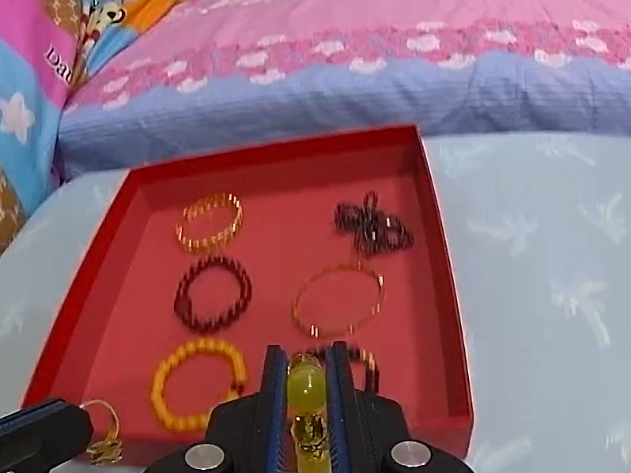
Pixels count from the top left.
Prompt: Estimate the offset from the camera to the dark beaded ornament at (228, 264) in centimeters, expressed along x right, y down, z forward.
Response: -5.7, 1.6, 35.0

